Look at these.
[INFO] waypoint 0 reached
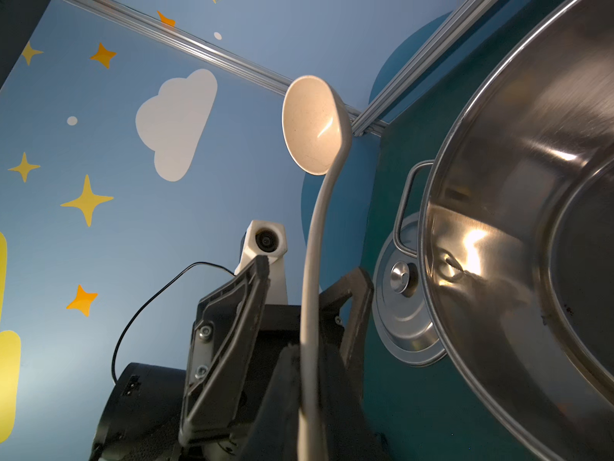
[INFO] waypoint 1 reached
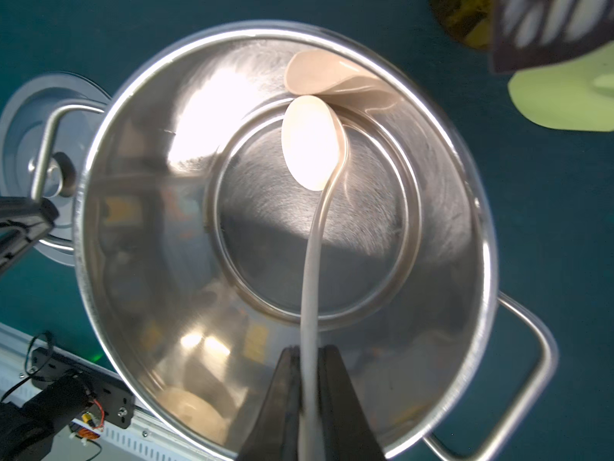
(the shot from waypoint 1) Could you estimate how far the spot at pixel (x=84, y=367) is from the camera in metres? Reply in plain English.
Measured from the camera, the spot at pixel (x=84, y=367) is 0.428 meters away.
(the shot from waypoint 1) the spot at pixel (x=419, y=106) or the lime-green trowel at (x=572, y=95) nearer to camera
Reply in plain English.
Of the spot at pixel (x=419, y=106) and the lime-green trowel at (x=572, y=95), the camera is closer to the spot at pixel (x=419, y=106).
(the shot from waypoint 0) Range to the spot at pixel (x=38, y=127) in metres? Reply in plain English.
The spot at pixel (x=38, y=127) is at a depth of 0.546 meters.
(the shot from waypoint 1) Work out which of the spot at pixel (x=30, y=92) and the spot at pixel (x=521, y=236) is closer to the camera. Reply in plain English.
Between the spot at pixel (x=30, y=92) and the spot at pixel (x=521, y=236), the lens is nearest to the spot at pixel (x=521, y=236).
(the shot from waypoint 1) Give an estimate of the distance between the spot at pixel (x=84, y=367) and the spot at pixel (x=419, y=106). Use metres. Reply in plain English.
From the spot at pixel (x=84, y=367) to the spot at pixel (x=419, y=106) it is 0.583 meters.
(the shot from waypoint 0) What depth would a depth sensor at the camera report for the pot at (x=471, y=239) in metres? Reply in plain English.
The camera sees the pot at (x=471, y=239) at a depth of 0.263 meters.
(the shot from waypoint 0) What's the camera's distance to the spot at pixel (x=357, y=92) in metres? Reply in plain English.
From where the picture was taken, the spot at pixel (x=357, y=92) is about 0.710 meters away.
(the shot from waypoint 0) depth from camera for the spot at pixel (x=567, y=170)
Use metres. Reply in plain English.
The camera sees the spot at pixel (x=567, y=170) at a depth of 0.268 meters.
